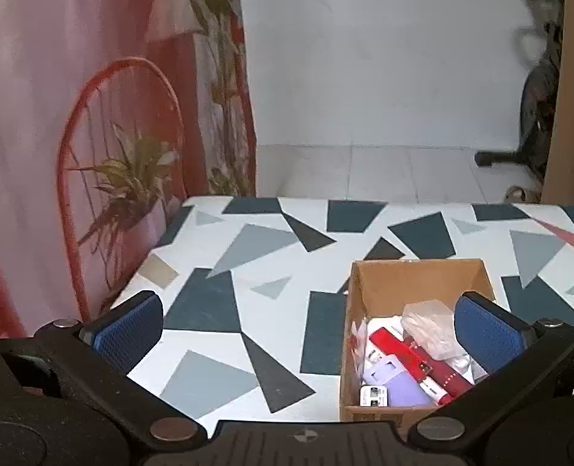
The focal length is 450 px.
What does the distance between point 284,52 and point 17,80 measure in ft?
6.642

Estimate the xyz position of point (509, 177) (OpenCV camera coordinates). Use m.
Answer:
(1.059, -0.251, 1.974)

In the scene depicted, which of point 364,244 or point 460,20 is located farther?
point 460,20

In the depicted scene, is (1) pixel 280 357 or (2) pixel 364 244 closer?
(1) pixel 280 357

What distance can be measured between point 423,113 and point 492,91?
0.401 metres

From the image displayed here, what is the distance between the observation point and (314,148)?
96.11 inches

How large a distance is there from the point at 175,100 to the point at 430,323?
2.021 ft

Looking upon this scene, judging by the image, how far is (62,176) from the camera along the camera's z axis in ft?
1.675

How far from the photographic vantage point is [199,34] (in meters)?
0.911

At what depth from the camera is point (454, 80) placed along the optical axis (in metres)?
2.149

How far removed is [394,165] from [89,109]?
1.824 metres

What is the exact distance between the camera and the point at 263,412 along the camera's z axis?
457 mm

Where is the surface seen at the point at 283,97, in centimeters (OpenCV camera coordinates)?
(-2.5, -72.7, 238.0)

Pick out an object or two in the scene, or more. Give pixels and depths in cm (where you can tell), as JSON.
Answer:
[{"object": "patterned table", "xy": [527, 257], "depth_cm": 64.6}, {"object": "clear wrapper", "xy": [430, 323]}, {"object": "red pack", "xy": [412, 363], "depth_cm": 45.2}, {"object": "cardboard box", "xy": [415, 284], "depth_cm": 51.6}]

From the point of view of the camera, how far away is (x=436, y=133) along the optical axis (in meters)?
2.310

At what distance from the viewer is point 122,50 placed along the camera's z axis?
24.13 inches

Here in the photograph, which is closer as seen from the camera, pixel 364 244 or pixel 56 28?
pixel 56 28

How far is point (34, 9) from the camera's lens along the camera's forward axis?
0.408 meters
